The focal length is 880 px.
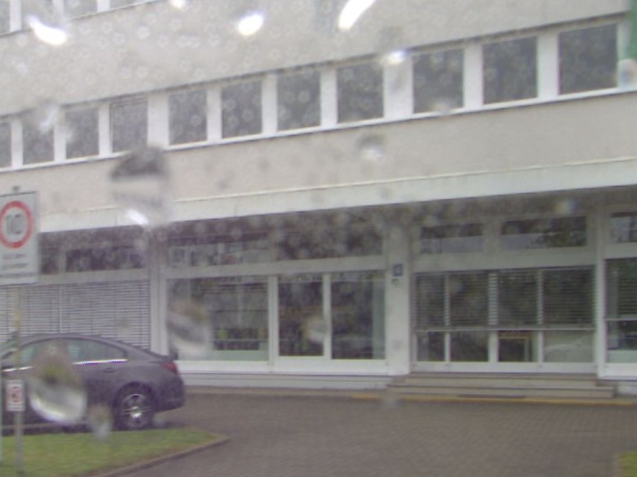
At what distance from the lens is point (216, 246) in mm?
24963

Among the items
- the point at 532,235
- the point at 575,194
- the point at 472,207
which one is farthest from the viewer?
the point at 532,235

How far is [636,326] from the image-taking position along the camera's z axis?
889 inches

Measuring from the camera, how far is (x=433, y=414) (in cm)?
1551

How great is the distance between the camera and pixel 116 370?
42.3 feet

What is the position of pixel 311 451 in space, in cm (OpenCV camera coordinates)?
(-9, 256, 1106)

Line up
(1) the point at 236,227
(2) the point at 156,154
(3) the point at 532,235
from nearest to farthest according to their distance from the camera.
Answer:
(1) the point at 236,227 → (2) the point at 156,154 → (3) the point at 532,235

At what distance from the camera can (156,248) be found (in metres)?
22.0

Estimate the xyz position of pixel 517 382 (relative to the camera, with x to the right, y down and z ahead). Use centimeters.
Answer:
(387, 281, 1859)

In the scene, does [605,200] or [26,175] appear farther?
[26,175]

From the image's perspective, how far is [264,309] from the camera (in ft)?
71.6

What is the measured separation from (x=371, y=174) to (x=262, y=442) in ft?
31.6

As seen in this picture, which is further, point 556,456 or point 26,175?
point 26,175

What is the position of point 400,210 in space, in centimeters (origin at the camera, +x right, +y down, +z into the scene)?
(153, -51, 1836)

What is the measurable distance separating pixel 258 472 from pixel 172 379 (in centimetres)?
415

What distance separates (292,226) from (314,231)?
66 cm

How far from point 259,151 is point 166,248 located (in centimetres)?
330

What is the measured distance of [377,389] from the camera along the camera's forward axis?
65.5ft

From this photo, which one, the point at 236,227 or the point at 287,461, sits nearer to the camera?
the point at 287,461

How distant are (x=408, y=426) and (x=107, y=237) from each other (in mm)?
10423

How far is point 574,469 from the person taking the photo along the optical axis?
400 inches

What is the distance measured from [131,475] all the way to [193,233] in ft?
41.4

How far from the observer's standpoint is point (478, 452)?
11.1 m
